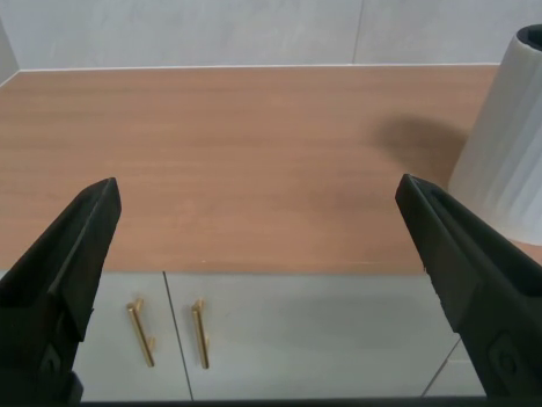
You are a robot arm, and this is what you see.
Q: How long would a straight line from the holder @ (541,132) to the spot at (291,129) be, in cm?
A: 35.5 cm
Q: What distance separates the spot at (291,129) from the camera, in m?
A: 0.655 m
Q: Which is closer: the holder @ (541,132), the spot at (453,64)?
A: The holder @ (541,132)
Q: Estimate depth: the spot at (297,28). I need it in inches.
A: 33.4 in
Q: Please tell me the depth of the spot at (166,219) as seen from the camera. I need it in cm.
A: 45.5 cm
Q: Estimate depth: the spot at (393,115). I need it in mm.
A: 708 mm
